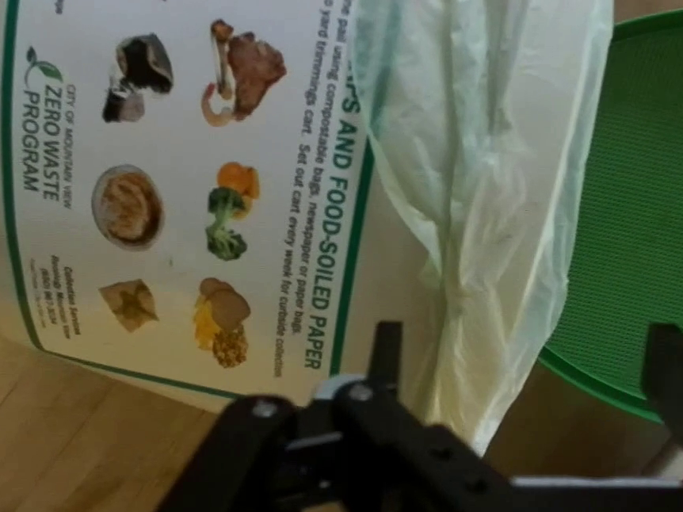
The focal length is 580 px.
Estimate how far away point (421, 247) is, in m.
0.202
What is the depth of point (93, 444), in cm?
39.5
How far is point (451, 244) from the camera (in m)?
0.193
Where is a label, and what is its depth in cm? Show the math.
Pixel: (187, 169)
Opposite edges: (5, 196), (365, 196)
Size in pixels = 365 - 5 = 360 px
Physical size ~ 13.1 cm
Depth = focal length * physical size / size in pixels = 580 * 13.1 / 360 = 21.1 cm
